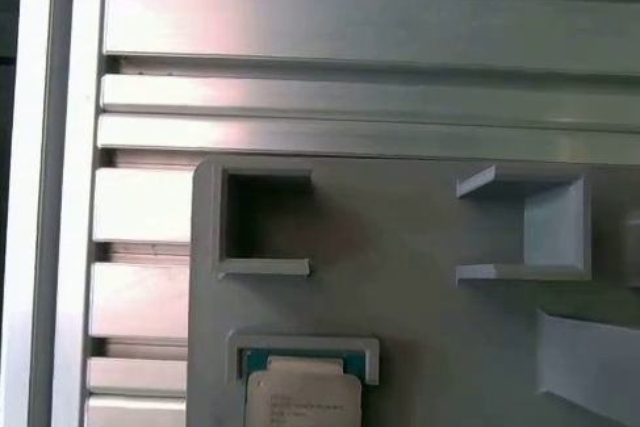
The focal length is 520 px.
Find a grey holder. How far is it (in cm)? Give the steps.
Location: (553, 199)
Endpoints: (523, 170), (523, 279)
Size in pixels = 279 - 170 = 109 px
True size ≈ 3.7 cm
Depth = focal length * true size / size in pixels = 520 * 3.7 / 109 = 17.7 cm
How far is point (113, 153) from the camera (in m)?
0.22
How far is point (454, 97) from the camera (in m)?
0.22
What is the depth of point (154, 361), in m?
0.22
